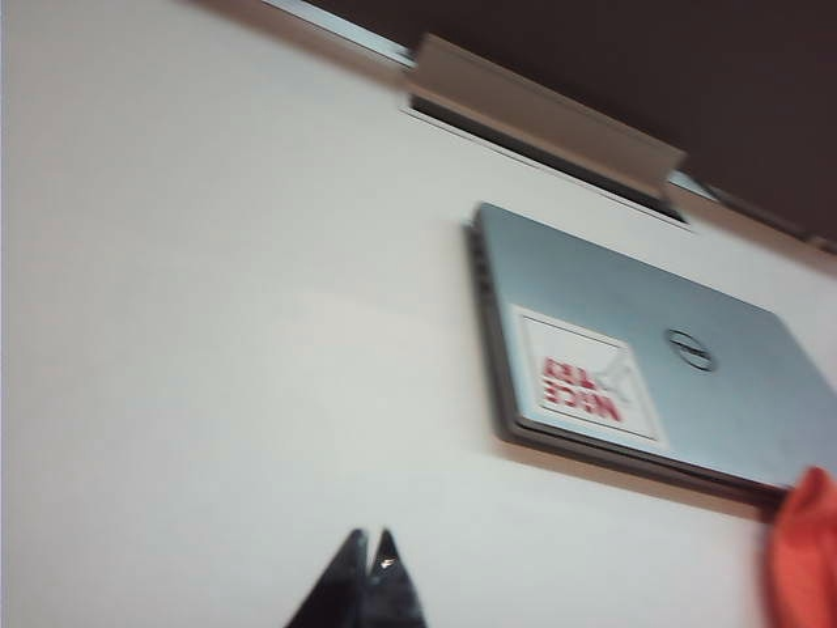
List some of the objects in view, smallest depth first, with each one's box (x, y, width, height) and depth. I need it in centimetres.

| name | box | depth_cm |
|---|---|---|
| red cloth | [769, 467, 68, 161] | 33.6 |
| silver laptop | [473, 204, 364, 298] | 37.6 |

